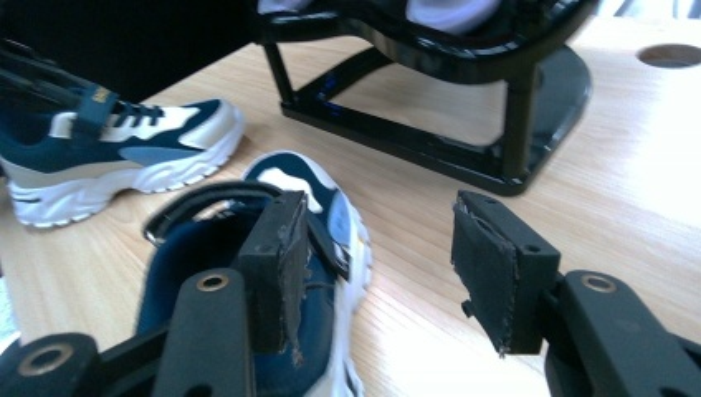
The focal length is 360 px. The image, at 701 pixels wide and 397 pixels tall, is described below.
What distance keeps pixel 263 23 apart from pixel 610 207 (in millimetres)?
287

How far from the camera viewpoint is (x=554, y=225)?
220 millimetres

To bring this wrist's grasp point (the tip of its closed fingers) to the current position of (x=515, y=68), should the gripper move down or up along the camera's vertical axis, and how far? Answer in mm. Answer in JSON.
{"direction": "up", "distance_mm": 73}

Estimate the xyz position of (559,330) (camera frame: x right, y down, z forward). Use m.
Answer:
(0.039, 0.024, 0.066)

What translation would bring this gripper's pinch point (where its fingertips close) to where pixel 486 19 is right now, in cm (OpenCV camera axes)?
(6.6, -10.4, 8.2)

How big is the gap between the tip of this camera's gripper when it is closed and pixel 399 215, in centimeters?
14.3

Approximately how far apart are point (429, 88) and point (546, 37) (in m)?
0.197

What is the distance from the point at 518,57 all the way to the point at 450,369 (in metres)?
0.159

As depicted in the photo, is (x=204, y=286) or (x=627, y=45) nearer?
(x=204, y=286)

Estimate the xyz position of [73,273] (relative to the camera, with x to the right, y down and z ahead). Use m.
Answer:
(-0.220, 0.061, 0.284)

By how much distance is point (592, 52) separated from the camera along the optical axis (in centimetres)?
35.4

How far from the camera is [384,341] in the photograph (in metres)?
0.192

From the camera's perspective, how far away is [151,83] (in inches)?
42.88

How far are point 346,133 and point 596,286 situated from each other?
28.2 centimetres

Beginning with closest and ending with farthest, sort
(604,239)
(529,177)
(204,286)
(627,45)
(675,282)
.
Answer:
(204,286) → (675,282) → (604,239) → (529,177) → (627,45)

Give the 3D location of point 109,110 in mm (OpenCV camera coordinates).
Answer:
(-201, -74, 299)

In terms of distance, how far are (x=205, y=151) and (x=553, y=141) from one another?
0.287 metres

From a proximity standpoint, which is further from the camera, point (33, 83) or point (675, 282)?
point (33, 83)

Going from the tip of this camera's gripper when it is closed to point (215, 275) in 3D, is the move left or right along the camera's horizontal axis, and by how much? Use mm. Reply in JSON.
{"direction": "left", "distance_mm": 35}

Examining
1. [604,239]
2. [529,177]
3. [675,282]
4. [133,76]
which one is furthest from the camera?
[133,76]

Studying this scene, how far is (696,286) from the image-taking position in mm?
177

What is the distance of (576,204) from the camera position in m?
0.227

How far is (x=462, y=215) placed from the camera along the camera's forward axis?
0.094 metres

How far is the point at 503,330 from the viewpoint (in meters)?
0.074

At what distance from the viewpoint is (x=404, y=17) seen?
8.73 inches

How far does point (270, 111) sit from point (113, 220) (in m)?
0.192

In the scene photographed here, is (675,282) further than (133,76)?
No
